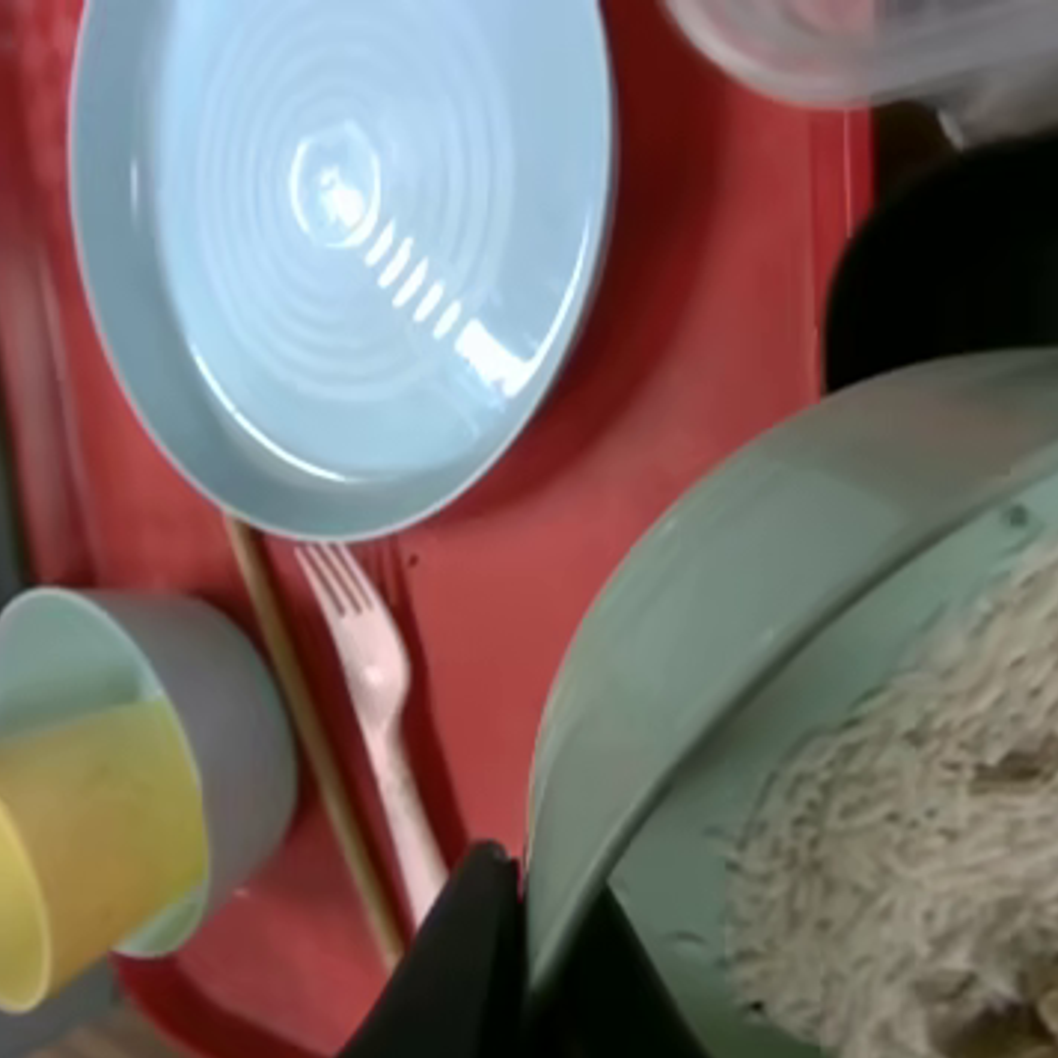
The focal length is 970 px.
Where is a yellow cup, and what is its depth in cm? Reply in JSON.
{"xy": [49, 815], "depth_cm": 24.6}
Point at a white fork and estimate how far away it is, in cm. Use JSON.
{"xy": [372, 655], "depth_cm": 27.3}
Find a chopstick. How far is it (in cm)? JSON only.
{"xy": [286, 667], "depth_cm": 29.6}
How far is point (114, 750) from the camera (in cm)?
27.1
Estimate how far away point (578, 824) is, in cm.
7.6
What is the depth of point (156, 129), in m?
0.280
